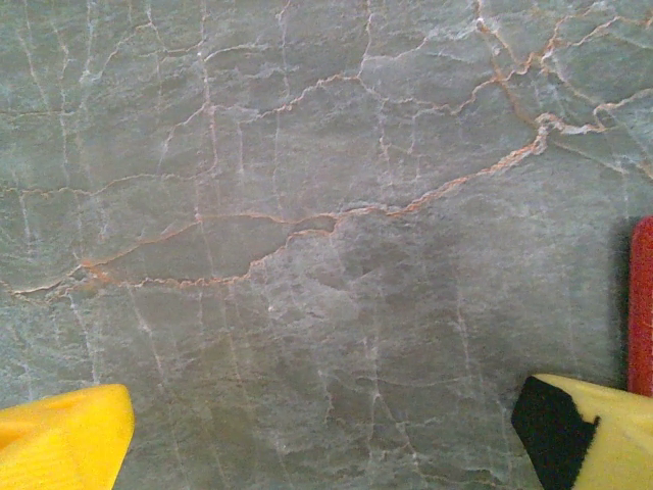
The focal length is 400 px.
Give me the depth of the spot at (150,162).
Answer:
4.4 inches or so.
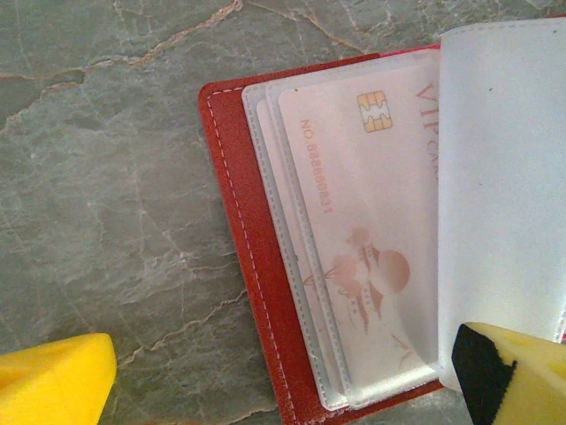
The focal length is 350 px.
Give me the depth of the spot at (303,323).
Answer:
3.9 inches or so.
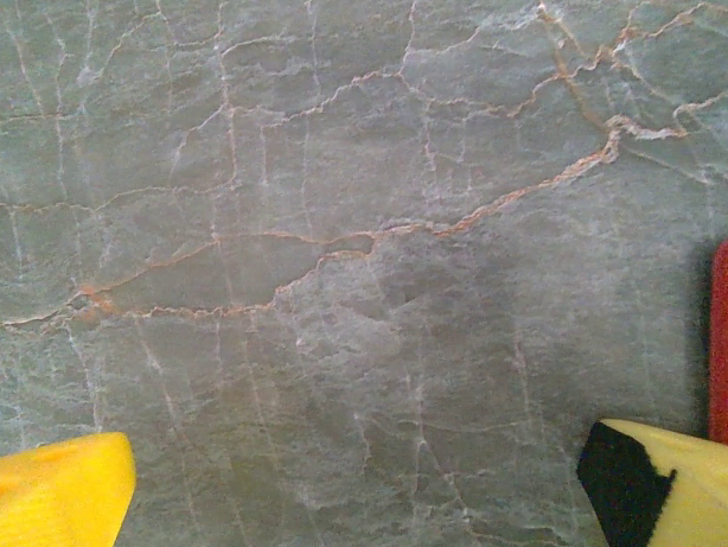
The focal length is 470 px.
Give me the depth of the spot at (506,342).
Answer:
3.8 inches or so.
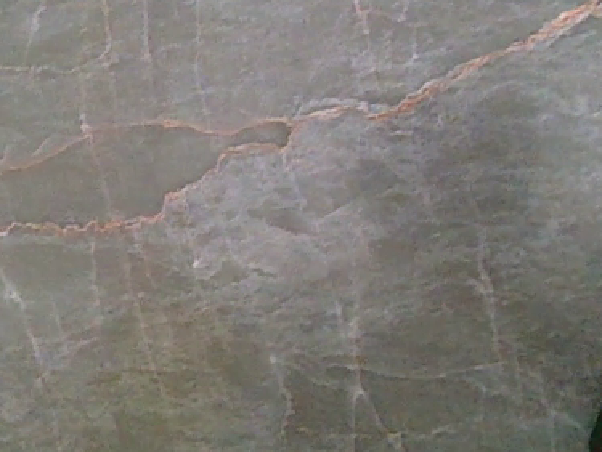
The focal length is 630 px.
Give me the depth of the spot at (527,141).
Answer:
3.8 inches or so.
